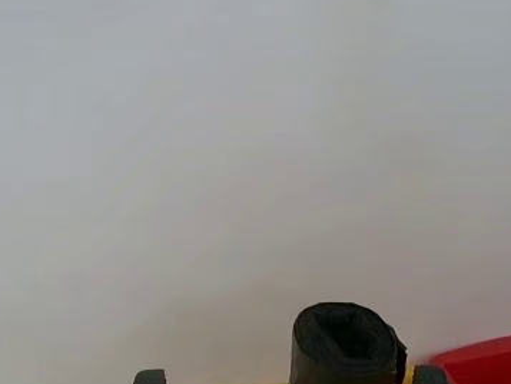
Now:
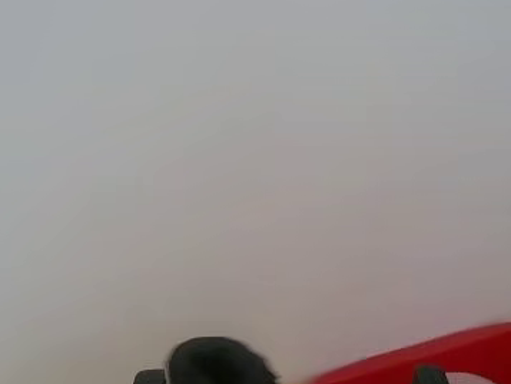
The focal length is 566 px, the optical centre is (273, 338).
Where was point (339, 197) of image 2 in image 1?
[477, 164]
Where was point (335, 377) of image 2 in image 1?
[455, 356]
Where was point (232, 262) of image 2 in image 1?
[359, 230]
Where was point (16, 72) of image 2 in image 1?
[164, 30]
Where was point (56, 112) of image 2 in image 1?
[198, 70]
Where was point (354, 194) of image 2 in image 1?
[493, 161]
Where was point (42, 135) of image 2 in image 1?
[184, 94]
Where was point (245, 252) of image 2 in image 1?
[373, 220]
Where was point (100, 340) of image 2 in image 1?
[224, 302]
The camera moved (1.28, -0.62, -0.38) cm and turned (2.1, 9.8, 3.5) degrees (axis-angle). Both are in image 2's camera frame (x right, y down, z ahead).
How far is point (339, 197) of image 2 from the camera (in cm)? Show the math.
In image 1: (477, 164)
Lens distortion: small
With the camera's turn undone = (477, 164) rotated by (-2.1, -9.8, -3.5) degrees = (362, 185)
Parallax in x = 362 - 339 = 23 px
Pixels from centre = 362 - 273 = 89 px
Depth = (focal length * move right - pixels from centre * move ahead) / parallax = (566 * 1.28 - 89 * (-0.38)) / 23 = (724.48 - (-33.82)) / 23 = 758.3 / 23 = 33.0 cm
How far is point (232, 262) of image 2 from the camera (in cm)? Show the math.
In image 1: (359, 230)
Lens distortion: small
With the camera's turn undone = (359, 230) rotated by (-2.1, -9.8, -3.5) degrees = (255, 250)
Parallax in x = 255 - 232 = 23 px
Pixels from centre = 255 - 273 = -18 px
Depth = (focal length * move right - pixels from centre * move ahead) / parallax = (566 * 1.28 - (-18) * (-0.38)) / 23 = (724.48 - 6.84) / 23 = 717.64 / 23 = 31.2 cm
